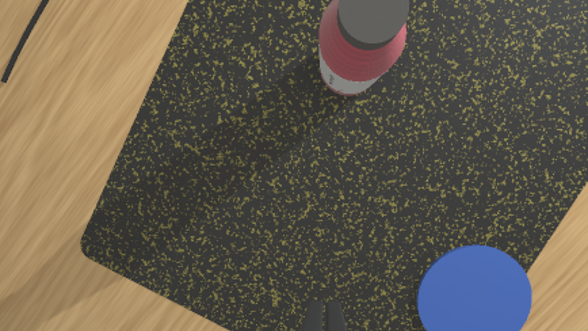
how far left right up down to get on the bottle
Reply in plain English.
To aim the arm at the bottle, jog it 1.6 centimetres right and 11.7 centimetres up.
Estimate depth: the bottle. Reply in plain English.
Seen from the camera, the bottle lies at a depth of 14.8 centimetres.
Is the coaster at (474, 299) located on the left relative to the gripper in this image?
no
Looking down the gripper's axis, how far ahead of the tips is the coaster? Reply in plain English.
Counting only the direction the gripper points, the coaster is ahead of the jaw tips by 16.5 centimetres.
